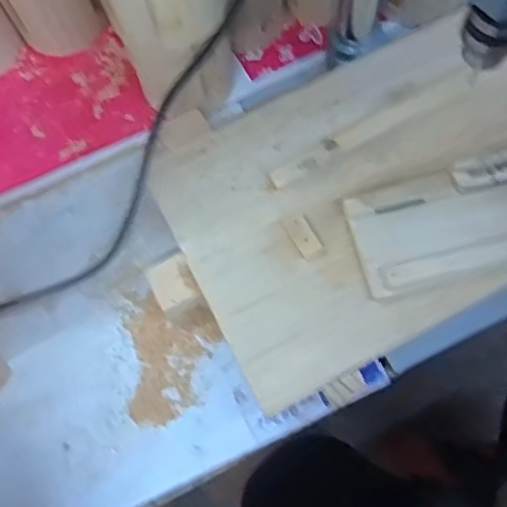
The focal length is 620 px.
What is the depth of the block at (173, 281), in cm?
45.6
